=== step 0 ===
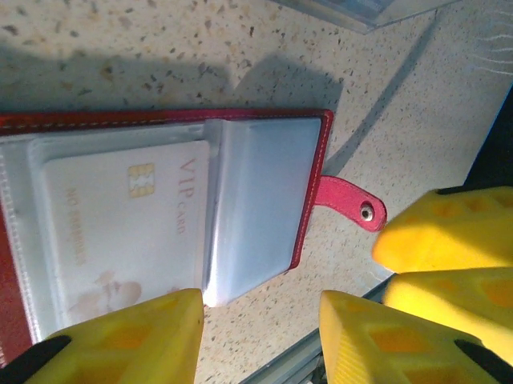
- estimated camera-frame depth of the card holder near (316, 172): 0.18 meters
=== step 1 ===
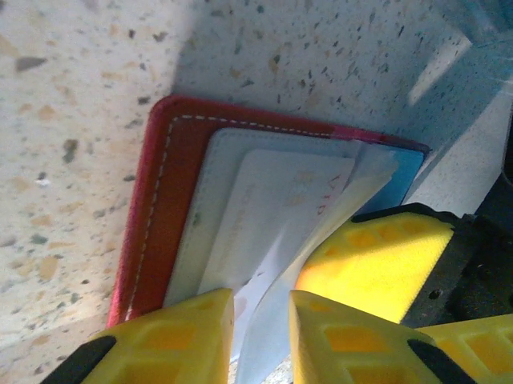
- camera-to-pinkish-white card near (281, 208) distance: 0.09 meters
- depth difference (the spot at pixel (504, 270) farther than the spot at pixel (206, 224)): 0.04 meters
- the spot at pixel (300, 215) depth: 0.10 meters
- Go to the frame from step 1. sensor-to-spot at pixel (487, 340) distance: 0.08 meters
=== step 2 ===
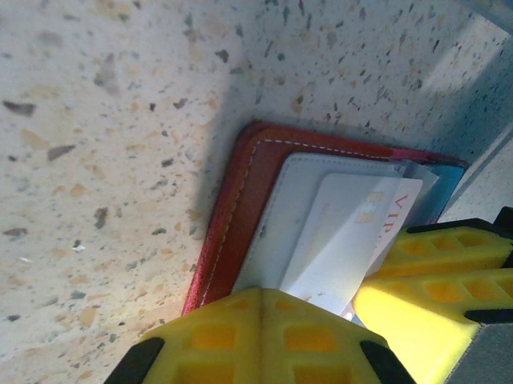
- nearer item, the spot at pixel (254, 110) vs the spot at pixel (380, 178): the spot at pixel (254, 110)
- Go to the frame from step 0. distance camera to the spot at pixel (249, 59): 0.12 meters
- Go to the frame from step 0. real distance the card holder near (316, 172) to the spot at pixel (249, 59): 0.08 meters
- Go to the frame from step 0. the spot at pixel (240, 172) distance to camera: 0.13 meters
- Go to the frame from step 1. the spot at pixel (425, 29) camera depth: 0.11 meters
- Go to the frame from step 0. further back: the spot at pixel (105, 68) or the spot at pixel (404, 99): the spot at pixel (404, 99)
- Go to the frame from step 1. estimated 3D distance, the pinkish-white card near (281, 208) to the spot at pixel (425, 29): 0.09 meters
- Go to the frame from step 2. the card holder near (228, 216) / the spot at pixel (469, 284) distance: 0.10 meters
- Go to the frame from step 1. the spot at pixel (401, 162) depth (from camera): 0.14 meters
